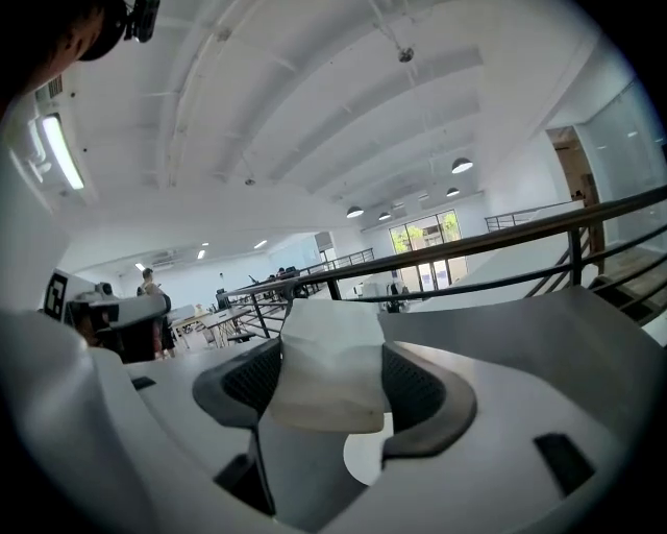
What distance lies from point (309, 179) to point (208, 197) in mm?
2973

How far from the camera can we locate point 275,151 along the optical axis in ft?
10.225

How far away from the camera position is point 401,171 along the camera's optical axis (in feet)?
15.995

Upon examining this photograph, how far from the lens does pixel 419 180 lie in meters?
5.490

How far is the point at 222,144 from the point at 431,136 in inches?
202.02

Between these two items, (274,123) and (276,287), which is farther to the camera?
(274,123)

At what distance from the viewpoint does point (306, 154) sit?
334.3cm

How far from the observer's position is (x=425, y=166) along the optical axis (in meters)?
4.653

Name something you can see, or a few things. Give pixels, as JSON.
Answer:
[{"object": "crumpled white tissue", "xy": [325, 366]}]

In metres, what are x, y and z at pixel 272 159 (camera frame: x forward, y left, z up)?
(3.333, 1.530, 2.633)

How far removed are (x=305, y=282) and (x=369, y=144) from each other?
4390 millimetres

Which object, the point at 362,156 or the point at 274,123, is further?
the point at 362,156

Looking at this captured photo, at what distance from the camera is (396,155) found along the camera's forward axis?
412.3 cm

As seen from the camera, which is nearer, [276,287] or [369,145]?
[276,287]

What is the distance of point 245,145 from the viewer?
2.460 meters

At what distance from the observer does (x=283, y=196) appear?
179.83 inches

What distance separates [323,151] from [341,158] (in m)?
0.653

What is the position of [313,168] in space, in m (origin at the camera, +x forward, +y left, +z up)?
(4.194, 0.625, 2.849)
